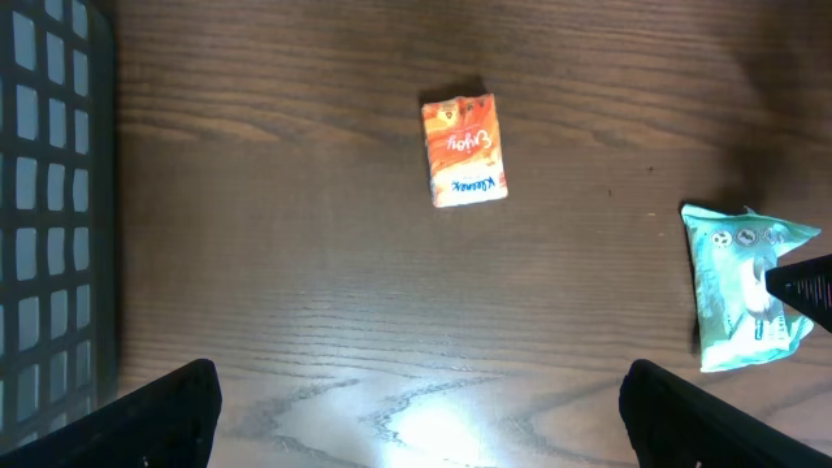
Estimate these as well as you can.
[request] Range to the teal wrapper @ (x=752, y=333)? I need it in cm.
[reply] Looks like 29.8 cm.
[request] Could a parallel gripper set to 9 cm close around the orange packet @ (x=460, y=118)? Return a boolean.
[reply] true
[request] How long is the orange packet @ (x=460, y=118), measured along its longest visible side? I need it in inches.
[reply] I make the orange packet @ (x=460, y=118) about 2.9 in.
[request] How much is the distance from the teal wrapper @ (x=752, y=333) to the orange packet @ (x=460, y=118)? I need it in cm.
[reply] Close to 25.7 cm.
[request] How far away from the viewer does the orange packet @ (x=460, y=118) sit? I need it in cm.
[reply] It's 29.5 cm away.
